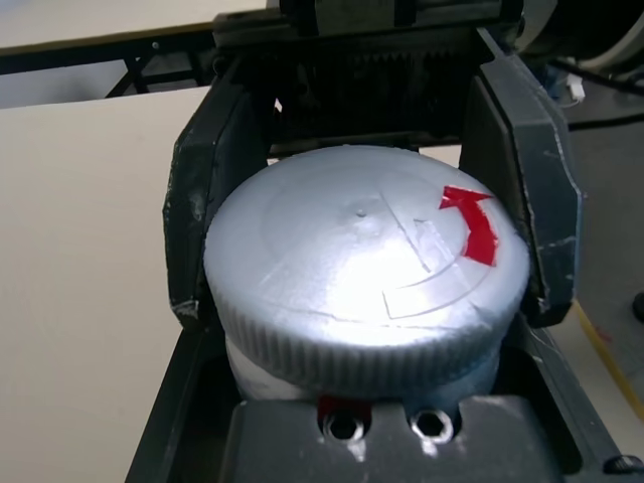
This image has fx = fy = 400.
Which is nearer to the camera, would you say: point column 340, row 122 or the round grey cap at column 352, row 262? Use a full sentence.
Between the round grey cap at column 352, row 262 and point column 340, row 122, the nearer to the camera turns out to be the round grey cap at column 352, row 262.
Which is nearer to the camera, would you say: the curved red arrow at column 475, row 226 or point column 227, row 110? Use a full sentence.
Between point column 227, row 110 and the curved red arrow at column 475, row 226, the nearer to the camera turns out to be the curved red arrow at column 475, row 226.
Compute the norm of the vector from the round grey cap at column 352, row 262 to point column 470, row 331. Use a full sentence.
The vector from the round grey cap at column 352, row 262 to point column 470, row 331 has a length of 2.2 centimeters.
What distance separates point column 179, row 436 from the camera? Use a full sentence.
The z-distance from the camera to point column 179, row 436 is 7.1 centimeters.
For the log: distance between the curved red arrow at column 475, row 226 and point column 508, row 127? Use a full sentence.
The Euclidean distance from the curved red arrow at column 475, row 226 to point column 508, row 127 measures 2.3 centimeters.
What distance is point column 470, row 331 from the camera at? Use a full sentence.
The estimated depth of point column 470, row 331 from the camera is 6.1 centimeters.
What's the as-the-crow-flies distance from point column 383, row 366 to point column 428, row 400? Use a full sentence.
distance from point column 383, row 366 to point column 428, row 400 is roughly 1.3 centimeters
